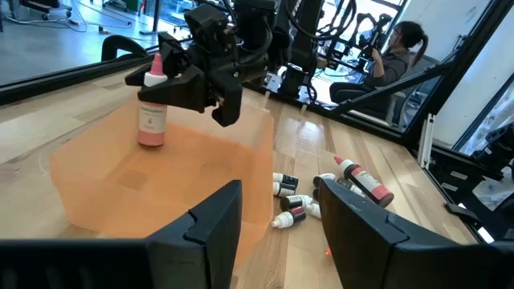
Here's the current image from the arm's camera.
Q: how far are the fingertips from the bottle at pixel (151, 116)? It's 10.6 in.
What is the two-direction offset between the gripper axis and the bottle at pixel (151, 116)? Go 5.8 in left and 0.8 in down.
